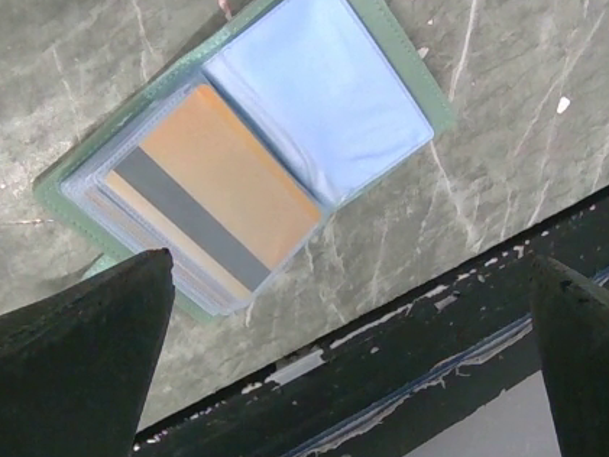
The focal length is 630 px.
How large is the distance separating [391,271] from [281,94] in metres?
0.131

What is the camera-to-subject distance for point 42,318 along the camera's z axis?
4.12 inches

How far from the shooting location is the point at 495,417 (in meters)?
0.446

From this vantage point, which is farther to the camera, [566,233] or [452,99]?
[566,233]

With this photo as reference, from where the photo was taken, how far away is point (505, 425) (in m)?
0.456

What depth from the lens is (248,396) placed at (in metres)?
0.346

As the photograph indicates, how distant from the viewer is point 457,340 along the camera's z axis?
0.395 meters

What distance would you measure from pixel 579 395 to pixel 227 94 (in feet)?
0.613

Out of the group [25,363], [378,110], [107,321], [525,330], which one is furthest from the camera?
[525,330]

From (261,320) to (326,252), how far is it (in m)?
0.048

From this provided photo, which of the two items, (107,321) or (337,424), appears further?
(337,424)

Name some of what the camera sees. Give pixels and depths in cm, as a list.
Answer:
- black rail (457, 334): 39.3 cm
- light blue card (320, 83): 26.2 cm
- card holder (417, 90): 27.7 cm
- tan-brown card (226, 181): 26.5 cm

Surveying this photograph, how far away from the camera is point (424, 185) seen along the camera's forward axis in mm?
331

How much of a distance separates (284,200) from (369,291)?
0.309ft

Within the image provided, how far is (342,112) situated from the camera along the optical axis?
272 mm

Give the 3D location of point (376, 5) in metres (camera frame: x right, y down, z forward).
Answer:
(0.030, -0.093, 0.254)

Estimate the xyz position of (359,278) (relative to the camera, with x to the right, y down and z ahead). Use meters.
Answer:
(0.031, 0.027, 0.342)

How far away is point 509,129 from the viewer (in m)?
0.337
